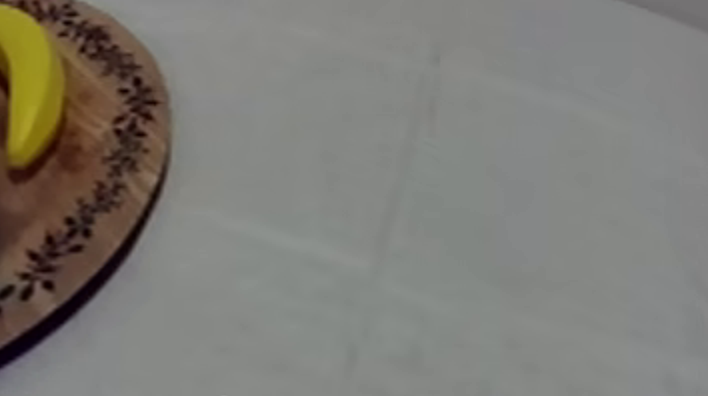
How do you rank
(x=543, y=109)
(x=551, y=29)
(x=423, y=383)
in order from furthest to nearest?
(x=551, y=29) > (x=543, y=109) > (x=423, y=383)

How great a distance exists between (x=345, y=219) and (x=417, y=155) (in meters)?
0.065

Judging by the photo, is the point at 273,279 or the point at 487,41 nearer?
the point at 273,279

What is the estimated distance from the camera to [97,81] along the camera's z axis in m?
0.417

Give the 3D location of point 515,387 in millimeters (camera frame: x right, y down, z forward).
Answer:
(66, 78, 310)

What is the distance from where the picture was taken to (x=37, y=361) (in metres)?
0.293

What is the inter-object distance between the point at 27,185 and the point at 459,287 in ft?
0.706

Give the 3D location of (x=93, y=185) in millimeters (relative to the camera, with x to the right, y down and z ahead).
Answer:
(-125, -8, 358)

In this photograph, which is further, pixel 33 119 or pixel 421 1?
pixel 421 1

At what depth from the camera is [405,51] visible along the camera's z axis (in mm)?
487

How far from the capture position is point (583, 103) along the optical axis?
47.4 cm

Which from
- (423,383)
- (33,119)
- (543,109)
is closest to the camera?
(423,383)

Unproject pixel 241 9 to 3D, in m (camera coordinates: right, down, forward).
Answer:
(-0.077, -0.124, 0.500)

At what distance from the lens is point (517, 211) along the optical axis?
39.1 cm

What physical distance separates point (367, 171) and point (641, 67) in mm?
239

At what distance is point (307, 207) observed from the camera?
37.6 centimetres

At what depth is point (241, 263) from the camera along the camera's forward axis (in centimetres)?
34.5

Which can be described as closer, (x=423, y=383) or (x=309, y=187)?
(x=423, y=383)

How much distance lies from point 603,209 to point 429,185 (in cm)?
9.4

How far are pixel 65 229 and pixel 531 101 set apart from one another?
0.925 feet

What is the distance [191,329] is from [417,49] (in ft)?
0.826

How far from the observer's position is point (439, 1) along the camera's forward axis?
1.764ft

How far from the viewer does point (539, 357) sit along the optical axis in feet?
1.058
